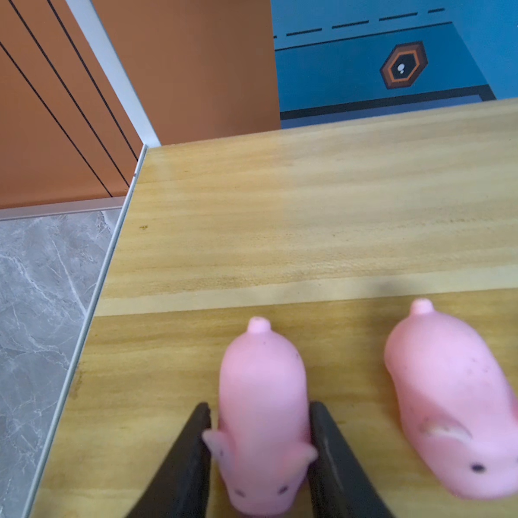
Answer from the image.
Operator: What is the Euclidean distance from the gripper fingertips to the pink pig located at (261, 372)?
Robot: The fingertips are 2.1 centimetres from the pink pig located at (261, 372).
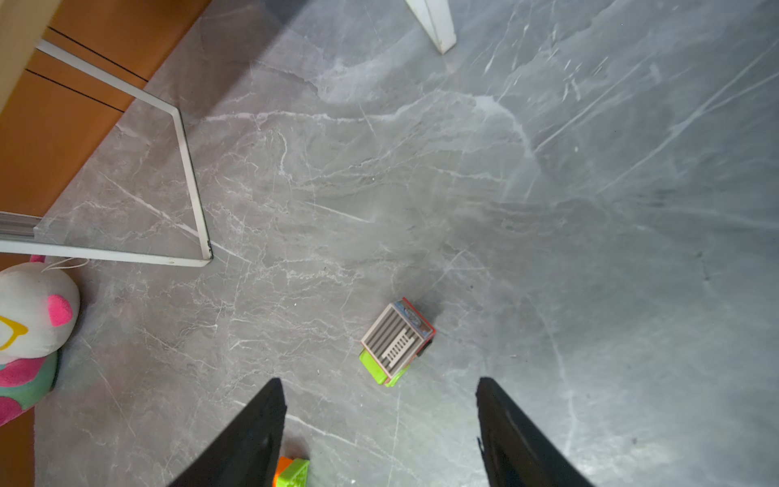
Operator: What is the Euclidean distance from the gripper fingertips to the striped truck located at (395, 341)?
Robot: The fingertips are 5.6 centimetres from the striped truck located at (395, 341).
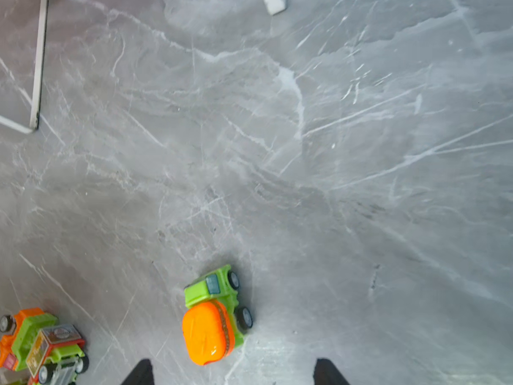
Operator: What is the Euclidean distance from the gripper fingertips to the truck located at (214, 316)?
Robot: The fingertips are 6.3 centimetres from the truck located at (214, 316).
